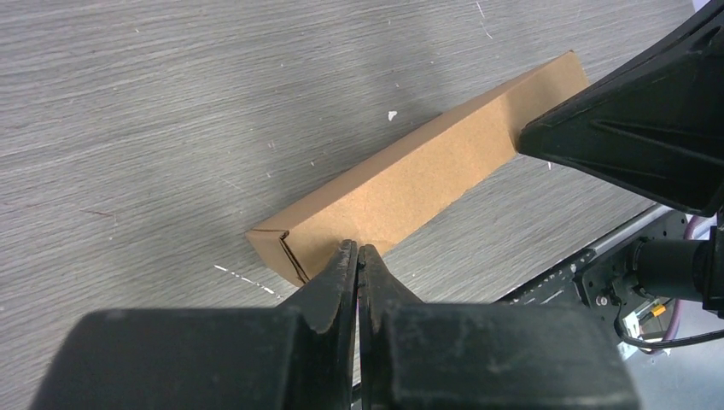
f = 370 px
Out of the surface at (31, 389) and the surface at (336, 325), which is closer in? Comparing the surface at (31, 389) with the surface at (336, 325), the nearer to the camera is the surface at (336, 325).
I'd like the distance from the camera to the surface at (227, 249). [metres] The depth of the surface at (227, 249) is 0.257 m.
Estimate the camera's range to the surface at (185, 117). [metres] The distance between the camera and the surface at (185, 117) comes out to 0.252 m.
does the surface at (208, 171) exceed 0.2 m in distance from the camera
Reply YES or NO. YES
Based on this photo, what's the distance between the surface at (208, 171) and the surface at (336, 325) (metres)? As the crow flies, the surface at (208, 171) to the surface at (336, 325) is 0.216 m.
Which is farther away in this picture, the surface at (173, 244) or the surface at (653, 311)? Looking at the surface at (173, 244) and the surface at (653, 311), the one further back is the surface at (653, 311).
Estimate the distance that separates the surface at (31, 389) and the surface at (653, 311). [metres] A string stretched from the surface at (31, 389) to the surface at (653, 311) would measure 0.570 m.
